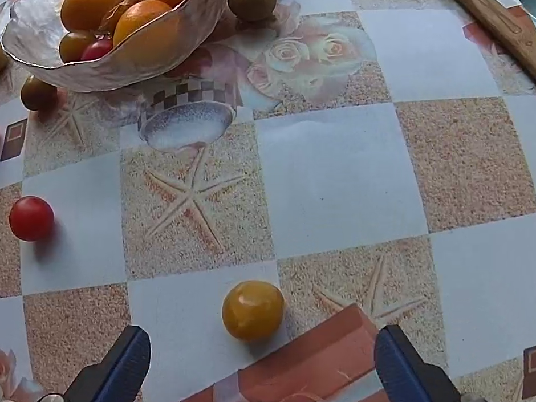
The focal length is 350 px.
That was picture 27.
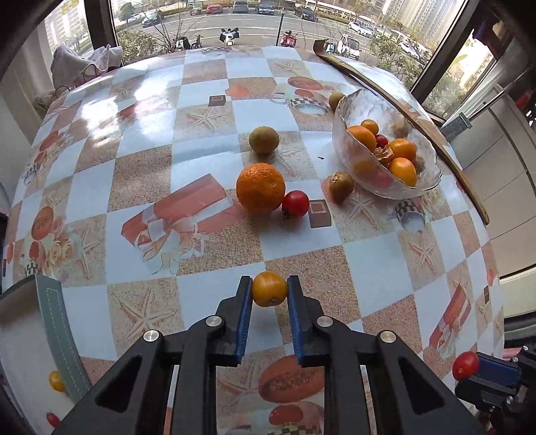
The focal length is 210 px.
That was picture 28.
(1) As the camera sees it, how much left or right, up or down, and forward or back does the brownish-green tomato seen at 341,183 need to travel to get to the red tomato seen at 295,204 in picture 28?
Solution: 0.042 meters to the left, 0.021 meters down and 0.014 meters back
